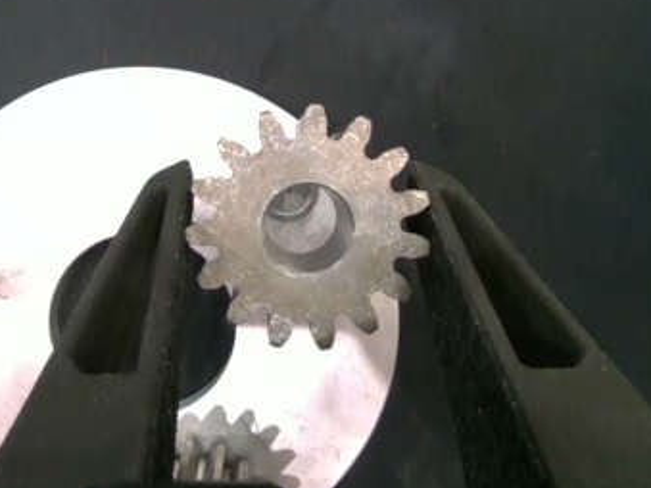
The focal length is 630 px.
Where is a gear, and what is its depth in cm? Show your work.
Location: (281, 246)
Edges: (262, 312), (367, 120)
Apparent size = √((367 - 262)² + (312 - 120)²) = 219 px
Physical size ≈ 3.6 cm
Distance = focal length · physical size / apparent size = 630 · 3.6 / 219 = 10.4 cm
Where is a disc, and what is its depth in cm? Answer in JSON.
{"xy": [33, 189], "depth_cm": 16.8}
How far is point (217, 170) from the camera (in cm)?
16.6
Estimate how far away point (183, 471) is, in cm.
16.3
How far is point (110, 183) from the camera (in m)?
0.17
